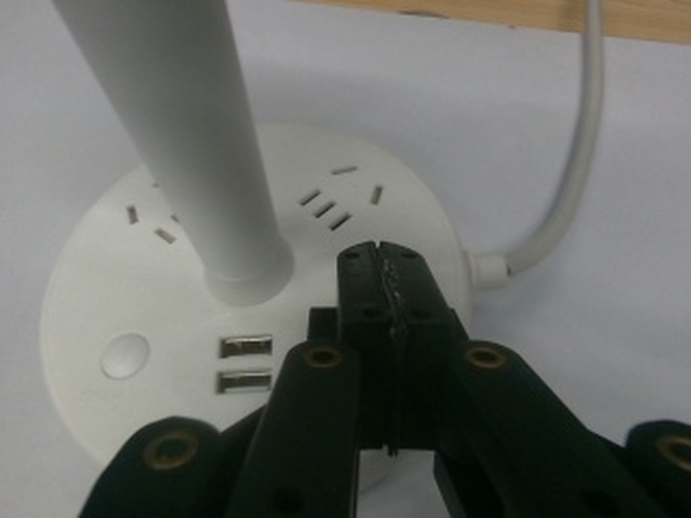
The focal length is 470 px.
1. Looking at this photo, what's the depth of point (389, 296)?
~8.4 cm.
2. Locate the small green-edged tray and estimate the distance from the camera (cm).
Not in the image.
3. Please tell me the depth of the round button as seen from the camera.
~11.5 cm.
